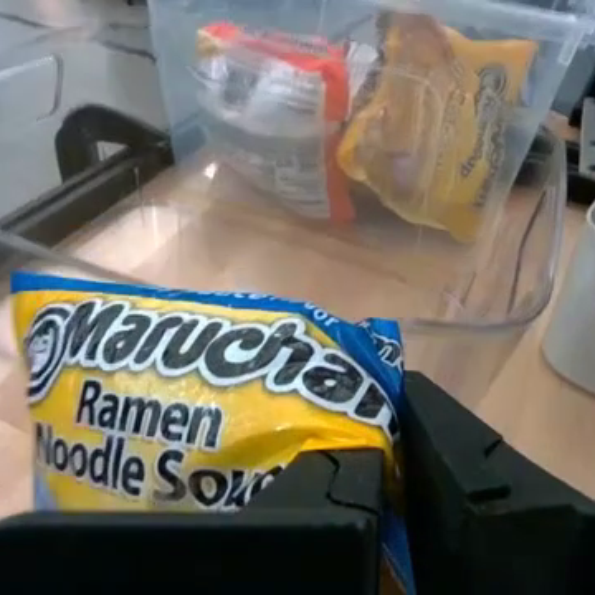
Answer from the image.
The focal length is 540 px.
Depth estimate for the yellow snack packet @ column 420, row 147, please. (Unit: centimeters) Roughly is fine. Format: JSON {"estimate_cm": 29}
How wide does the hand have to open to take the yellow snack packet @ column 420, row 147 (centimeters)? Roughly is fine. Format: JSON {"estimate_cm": 8}
